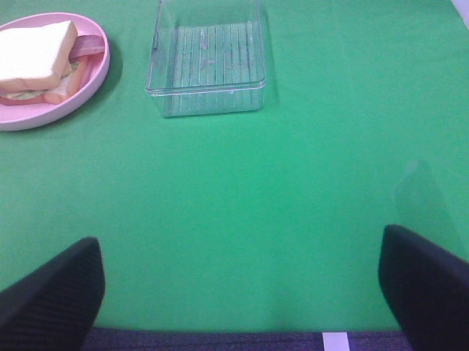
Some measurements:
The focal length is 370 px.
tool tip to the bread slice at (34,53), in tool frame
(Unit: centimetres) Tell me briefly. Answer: Should be 23.6 centimeters left, 3.6 centimeters up and 37.2 centimeters forward.
